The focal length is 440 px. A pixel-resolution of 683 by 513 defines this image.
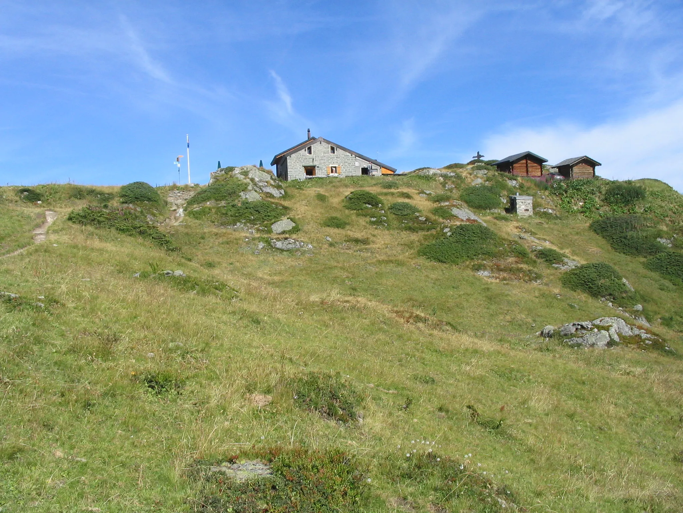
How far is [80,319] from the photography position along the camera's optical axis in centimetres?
1065

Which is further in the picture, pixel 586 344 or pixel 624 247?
pixel 624 247

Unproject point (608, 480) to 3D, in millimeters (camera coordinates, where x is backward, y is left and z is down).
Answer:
(-8836, -5380, 4494)

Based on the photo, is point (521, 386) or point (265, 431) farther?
point (521, 386)

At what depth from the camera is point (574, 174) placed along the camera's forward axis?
218ft

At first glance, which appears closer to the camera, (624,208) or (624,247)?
(624,247)

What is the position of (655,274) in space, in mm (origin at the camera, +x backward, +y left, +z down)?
(-41031, -29347, 1636)

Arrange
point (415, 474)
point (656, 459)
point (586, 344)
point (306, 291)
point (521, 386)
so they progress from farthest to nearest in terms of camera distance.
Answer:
point (306, 291), point (586, 344), point (521, 386), point (656, 459), point (415, 474)

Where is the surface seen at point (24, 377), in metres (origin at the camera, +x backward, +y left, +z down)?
(-7.51, 5.42, 2.06)

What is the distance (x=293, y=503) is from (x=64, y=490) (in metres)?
2.71

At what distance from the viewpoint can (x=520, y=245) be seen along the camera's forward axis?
136 feet

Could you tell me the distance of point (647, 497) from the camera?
7871mm

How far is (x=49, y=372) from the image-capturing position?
790 cm

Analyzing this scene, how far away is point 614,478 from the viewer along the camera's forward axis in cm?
902

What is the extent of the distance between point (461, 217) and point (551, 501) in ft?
138

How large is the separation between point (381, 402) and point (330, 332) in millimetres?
6470

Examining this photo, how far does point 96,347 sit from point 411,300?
2315 cm

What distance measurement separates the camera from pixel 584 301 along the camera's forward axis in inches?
1270

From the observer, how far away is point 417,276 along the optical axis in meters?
34.6

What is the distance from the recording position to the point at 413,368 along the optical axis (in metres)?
14.4

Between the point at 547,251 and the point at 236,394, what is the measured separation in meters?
37.6

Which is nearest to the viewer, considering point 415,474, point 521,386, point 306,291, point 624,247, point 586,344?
point 415,474

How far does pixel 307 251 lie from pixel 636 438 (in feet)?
93.3
